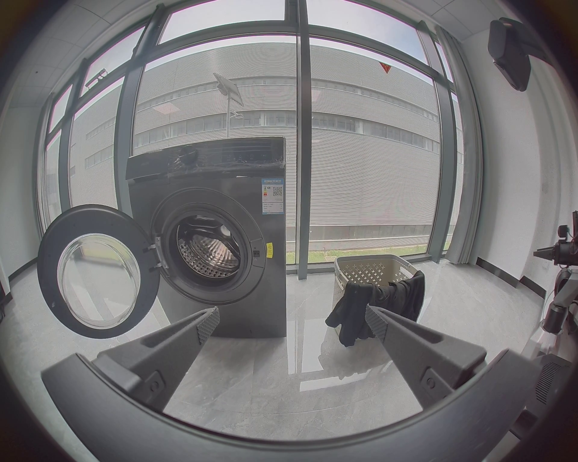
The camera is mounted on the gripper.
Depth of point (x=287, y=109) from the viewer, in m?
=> 0.928 metres.
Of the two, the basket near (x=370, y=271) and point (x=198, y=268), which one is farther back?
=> The basket near (x=370, y=271).
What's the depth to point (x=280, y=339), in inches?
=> 25.7 inches.
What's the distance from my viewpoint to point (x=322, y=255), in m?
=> 1.274 metres.
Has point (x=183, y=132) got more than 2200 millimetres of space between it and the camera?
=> No.
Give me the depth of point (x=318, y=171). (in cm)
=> 107.4 centimetres.
